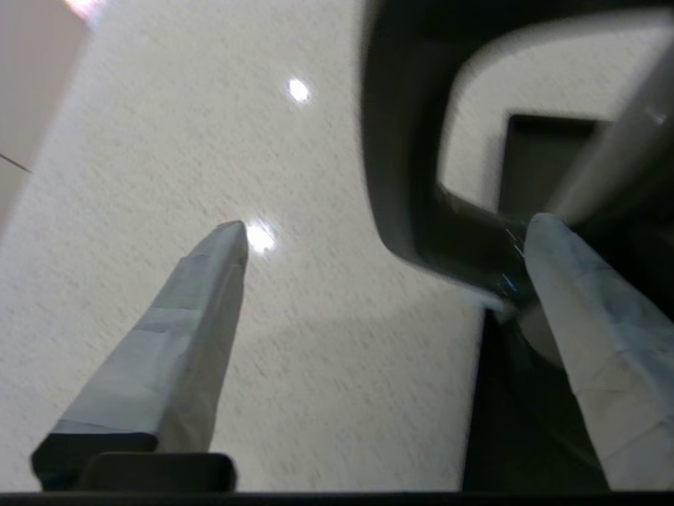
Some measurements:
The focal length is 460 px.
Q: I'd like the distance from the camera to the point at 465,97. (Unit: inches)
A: about 12.9 inches
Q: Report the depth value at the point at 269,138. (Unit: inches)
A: about 13.5 inches
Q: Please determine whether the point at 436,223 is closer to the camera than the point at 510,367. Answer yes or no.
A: yes
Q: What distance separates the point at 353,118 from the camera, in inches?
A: about 13.2 inches
